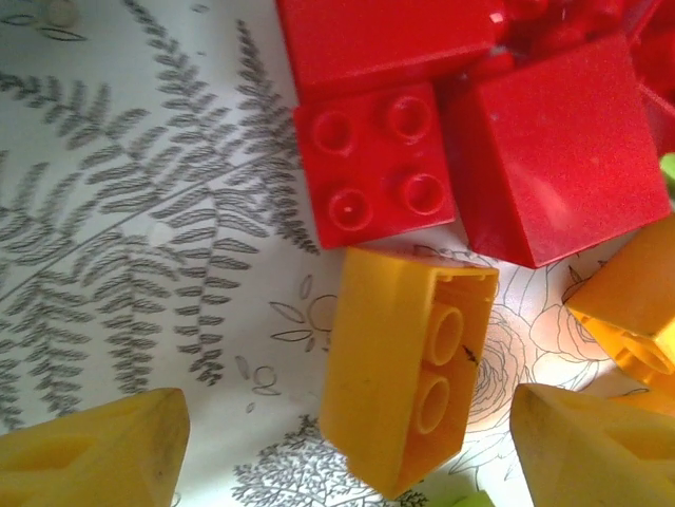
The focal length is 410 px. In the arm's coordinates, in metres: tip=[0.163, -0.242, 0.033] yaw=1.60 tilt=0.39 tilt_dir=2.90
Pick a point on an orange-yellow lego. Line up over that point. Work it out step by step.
Orange-yellow lego: pixel (406, 370)
Spot straight below the gripper: (348, 404)
Error right in the picture ≈ 0.010 m
Error up in the picture ≈ 0.013 m
Picture right, in the arm's axes = (cos(yaw), sin(yaw)) = (cos(1.60), sin(1.60)) = (-0.029, 1.000)
Picture up, in the arm's axes = (-sin(yaw), cos(yaw)) = (-1.000, -0.029)
Move = error right × picture right + error up × picture up = 0.010 × (-0.029, 1.000) + 0.013 × (-1.000, -0.029) = (-0.013, 0.010) m
Goal = tip + move = (0.163, -0.242) + (-0.013, 0.010) = (0.150, -0.232) m
Length of the move = √((-0.013)² + 0.010²) = 0.016 m
Already lined up (within 0.02 m)? 0.016 < 0.02, so yes
